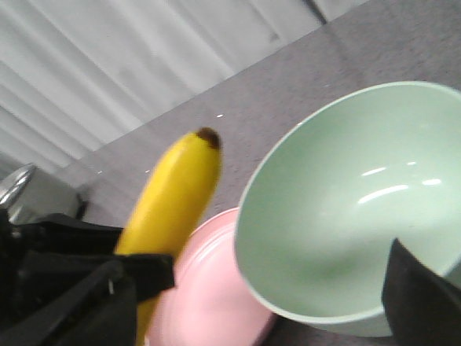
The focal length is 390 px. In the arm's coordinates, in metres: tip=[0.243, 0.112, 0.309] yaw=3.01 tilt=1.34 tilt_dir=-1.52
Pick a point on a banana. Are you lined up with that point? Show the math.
Banana: at (178, 190)
Going straight down, the gripper lands: below the image
Offset right in the image ≈ -0.064 m
Offset up in the image ≈ 0.102 m
Image right, in the arm's axes = (cos(yaw), sin(yaw)) = (cos(3.01), sin(3.01)) = (-0.991, 0.131)
Image up, in the arm's axes = (-sin(yaw), cos(yaw)) = (-0.131, -0.991)
Move = offset right × image right + offset up × image up = -0.064 × (-0.991, 0.131) + 0.102 × (-0.131, -0.991) = (0.050, -0.109) m
New position = tip + move = (0.243, 0.112) + (0.050, -0.109) = (0.293, 0.003) m
Distance to move = √(0.050² + (-0.109)²) = 0.120 m
Lined up (within 0.02 m)? 0.120 ≥ 0.02, so no
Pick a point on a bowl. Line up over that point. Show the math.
Bowl: at (398, 159)
Going straight down, the gripper lands: below the image
Offset right in the image ≈ 0.037 m
Offset up in the image ≈ 0.206 m
Image right, in the arm's axes = (cos(yaw), sin(yaw)) = (cos(3.01), sin(3.01)) = (-0.991, 0.131)
Image up, in the arm's axes = (-sin(yaw), cos(yaw)) = (-0.131, -0.991)
Move = offset right × image right + offset up × image up = 0.037 × (-0.991, 0.131) + 0.206 × (-0.131, -0.991) = (-0.064, -0.199) m
New position = tip + move = (0.243, 0.112) + (-0.064, -0.199) = (0.179, -0.087) m
Distance to move = √((-0.064)² + (-0.199)²) = 0.209 m
Lined up already (within 0.02 m)? 0.209 ≥ 0.02, so no
